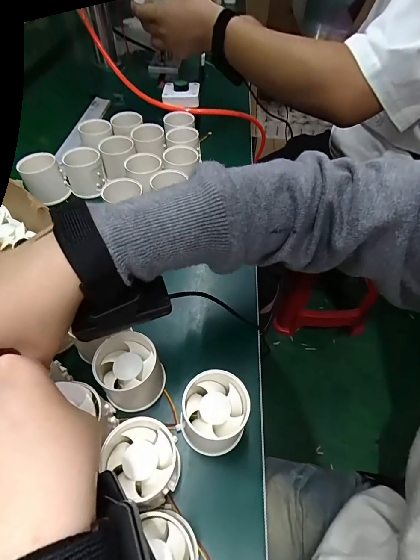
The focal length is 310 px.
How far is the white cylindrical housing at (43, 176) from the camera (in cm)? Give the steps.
Opposite edges: (31, 154), (57, 204)
Real size ≈ 8.1 cm
Size in the image = √((57 − 31)² + (204 − 154)²) = 56 px
Distance from the camera = focal length × real size / size in the image = 310 × 8.1 / 56 = 44.8 cm
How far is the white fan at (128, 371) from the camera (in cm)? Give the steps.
Opposite edges: (111, 336), (147, 408)
Real size ≈ 7.2 cm
Size in the image = √((147 − 111)² + (408 − 336)²) = 80 px
Distance from the camera = focal length × real size / size in the image = 310 × 7.2 / 80 = 27.9 cm
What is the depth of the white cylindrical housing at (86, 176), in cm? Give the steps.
Opposite edges: (84, 146), (84, 199)
Real size ≈ 7.7 cm
Size in the image = 199 − 146 = 53 px
Distance from the camera = focal length × real size / size in the image = 310 × 7.7 / 53 = 45.0 cm
